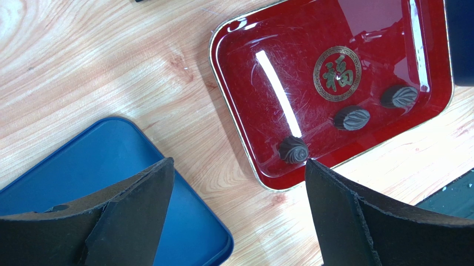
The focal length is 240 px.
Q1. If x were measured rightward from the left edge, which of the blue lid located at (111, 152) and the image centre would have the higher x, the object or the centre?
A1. the centre

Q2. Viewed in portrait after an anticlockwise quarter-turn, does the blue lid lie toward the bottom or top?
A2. bottom

